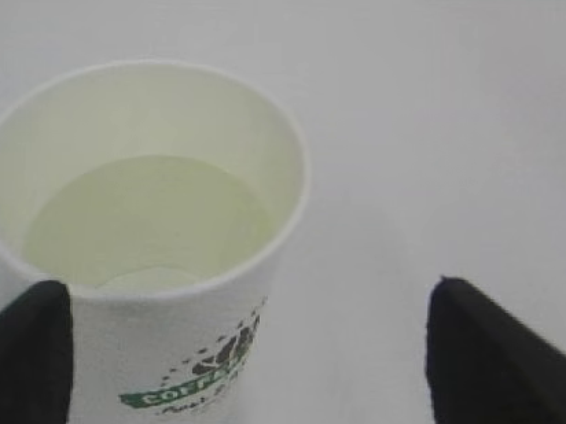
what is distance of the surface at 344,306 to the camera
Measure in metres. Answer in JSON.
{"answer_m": 0.287}
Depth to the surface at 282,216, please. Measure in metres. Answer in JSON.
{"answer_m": 0.188}
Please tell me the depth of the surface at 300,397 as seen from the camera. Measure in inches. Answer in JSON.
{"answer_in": 10.1}
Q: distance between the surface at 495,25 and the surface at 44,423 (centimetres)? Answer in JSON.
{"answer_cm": 42.2}
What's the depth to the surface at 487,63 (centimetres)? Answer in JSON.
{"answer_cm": 42.1}
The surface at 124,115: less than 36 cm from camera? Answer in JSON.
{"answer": true}
